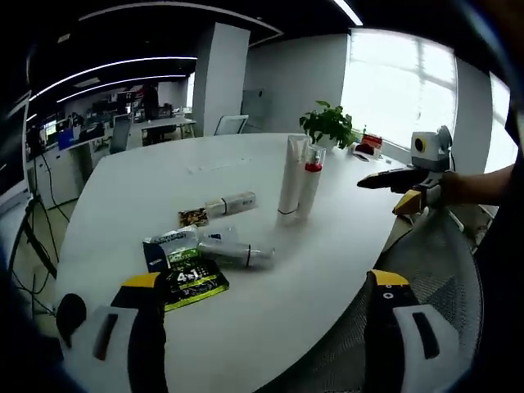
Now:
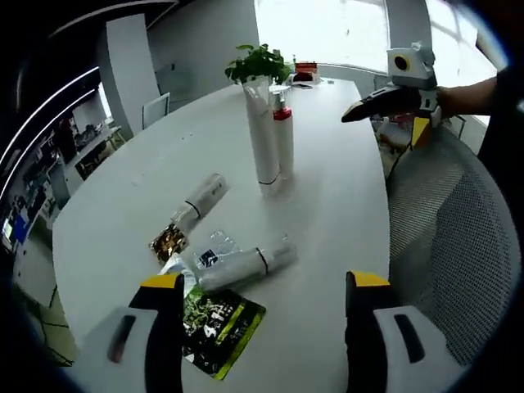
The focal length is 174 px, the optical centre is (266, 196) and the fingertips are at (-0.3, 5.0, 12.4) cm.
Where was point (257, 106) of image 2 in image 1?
[293, 154]
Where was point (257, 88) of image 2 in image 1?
[297, 141]
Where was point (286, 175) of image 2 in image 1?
[301, 215]
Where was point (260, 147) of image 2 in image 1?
[287, 184]
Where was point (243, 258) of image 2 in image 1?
[236, 245]
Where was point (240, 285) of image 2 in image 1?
[223, 262]
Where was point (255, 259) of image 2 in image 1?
[244, 249]
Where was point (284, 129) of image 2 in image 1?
[312, 180]
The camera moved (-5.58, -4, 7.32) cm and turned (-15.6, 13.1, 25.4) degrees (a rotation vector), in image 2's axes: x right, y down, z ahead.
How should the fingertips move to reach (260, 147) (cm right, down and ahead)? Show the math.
Match in image 1: (287, 184)
Lens distortion: small
Without the rotation = (287, 184) rotated by (15.6, -13.1, -25.4) degrees = (230, 136)
Disparity in x = 230 − 260 = -30 px
Pixels from centre = 230 − 266 = -36 px
Depth = (focal length × move right − pixels from centre × move ahead) / disparity = (174 × (-5.58) − (-36) × 7.32) / (-30) = (-970.92 − (-263.52)) / (-30) = -707.4 / (-30) = 23.6 cm
Right of the camera ≈ -0.8 cm
Down from the camera ≈ -6.8 cm
Offset = (right, down, depth) − fingertips = (-0.8, -6.8, 23.6) − (-0.3, 5.0, 12.4) = (-0.5, -11.8, 11.2) cm
Between the fingers? no
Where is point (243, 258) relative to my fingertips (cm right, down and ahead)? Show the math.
Match in image 1: (236, 245)
Lens distortion: small
Without the rotation = (236, 245) rotated by (15.6, -13.1, -25.4) degrees = (211, 216)
Disparity in y = 216 − 258 = -42 px
Pixels from centre = 216 − 196 = 20 px
Depth = (focal length × move down − pixels from centre × move ahead) / disparity = (174 × (-4) − 20 × 7.32) / (-42) = (-696 − 146.4) / (-42) = -842.4 / (-42) = 20.1 cm
Right of the camera ≈ -2.8 cm
Down from the camera ≈ 7.5 cm
Offset = (right, down, depth) − fingertips = (-2.8, 7.5, 20.1) − (-0.3, 5.0, 12.4) = (-2.5, 2.5, 7.7) cm
Between the fingers? no
